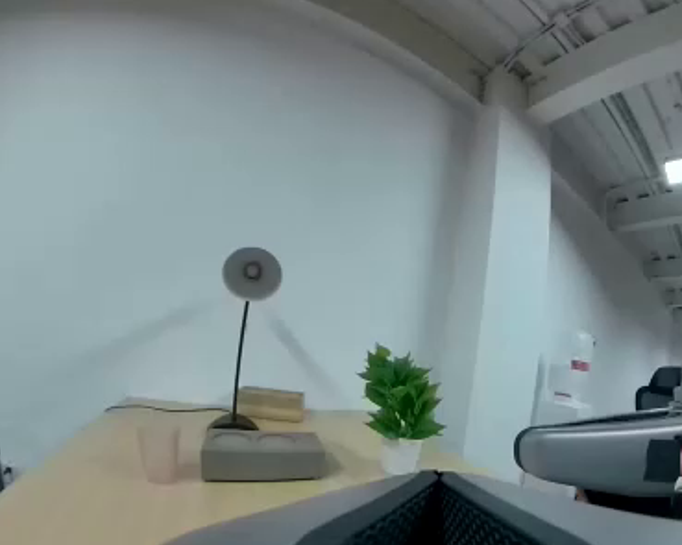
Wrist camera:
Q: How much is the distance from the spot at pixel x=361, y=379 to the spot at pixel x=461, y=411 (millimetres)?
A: About 487 mm, straight-line.
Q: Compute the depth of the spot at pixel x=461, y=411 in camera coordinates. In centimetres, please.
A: Looks like 106.4 cm.
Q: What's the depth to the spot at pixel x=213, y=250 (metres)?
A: The spot at pixel x=213, y=250 sits about 1.040 m away.
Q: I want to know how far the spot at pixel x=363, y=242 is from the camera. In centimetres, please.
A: Roughly 123.8 cm from the viewpoint.
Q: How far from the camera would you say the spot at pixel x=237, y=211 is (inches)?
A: The depth is 42.8 in.
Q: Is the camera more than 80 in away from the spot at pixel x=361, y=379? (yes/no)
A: no
